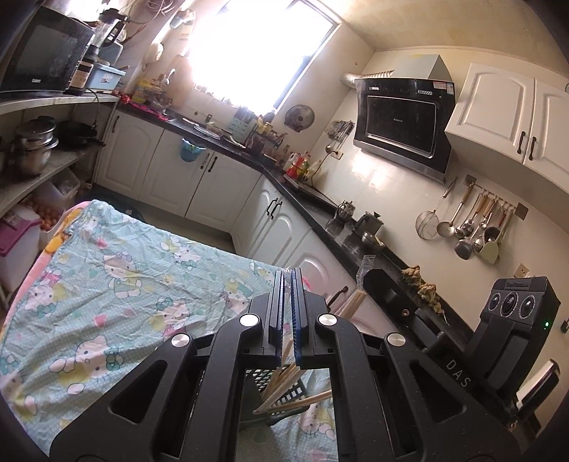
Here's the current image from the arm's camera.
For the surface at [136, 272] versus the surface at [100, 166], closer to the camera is the surface at [136, 272].
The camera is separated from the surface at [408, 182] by one hundred twenty-two centimetres.
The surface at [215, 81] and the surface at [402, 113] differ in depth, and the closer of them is the surface at [402, 113].
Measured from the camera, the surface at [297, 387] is twenty-five centimetres away.
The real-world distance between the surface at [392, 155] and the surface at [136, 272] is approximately one hundred fifty-one centimetres.
